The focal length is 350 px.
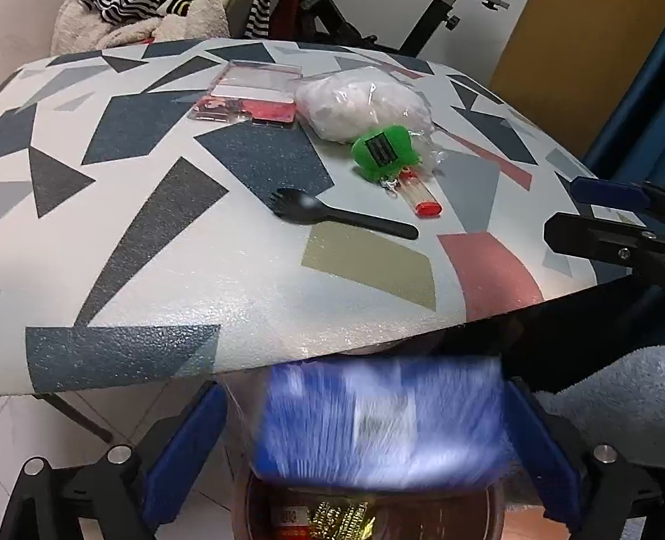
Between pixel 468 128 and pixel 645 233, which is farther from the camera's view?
pixel 468 128

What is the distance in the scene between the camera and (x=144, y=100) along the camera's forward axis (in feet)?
1.012

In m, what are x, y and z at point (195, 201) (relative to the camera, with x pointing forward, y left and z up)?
(0.223, 0.094, 0.047)

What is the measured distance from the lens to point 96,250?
181 mm

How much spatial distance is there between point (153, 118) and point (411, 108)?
24.4 cm

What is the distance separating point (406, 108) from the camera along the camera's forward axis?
0.916 feet

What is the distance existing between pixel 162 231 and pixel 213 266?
0.046m

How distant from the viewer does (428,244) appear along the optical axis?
0.788 ft

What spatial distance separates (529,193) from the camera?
1.091 ft

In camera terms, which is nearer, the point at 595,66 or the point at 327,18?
the point at 595,66

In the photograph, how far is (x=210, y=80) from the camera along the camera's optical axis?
14.29 inches

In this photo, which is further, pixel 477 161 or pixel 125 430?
pixel 125 430

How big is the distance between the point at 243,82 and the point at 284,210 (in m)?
0.227

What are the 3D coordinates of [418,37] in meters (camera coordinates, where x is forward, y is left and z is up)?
(0.911, -0.256, 0.742)

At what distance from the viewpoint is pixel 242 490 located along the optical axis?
0.791 ft

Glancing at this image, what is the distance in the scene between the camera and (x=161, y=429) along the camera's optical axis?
0.269 ft

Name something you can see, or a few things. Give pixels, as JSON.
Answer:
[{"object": "blue carton", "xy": [380, 425]}]

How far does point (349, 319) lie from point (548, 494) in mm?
141
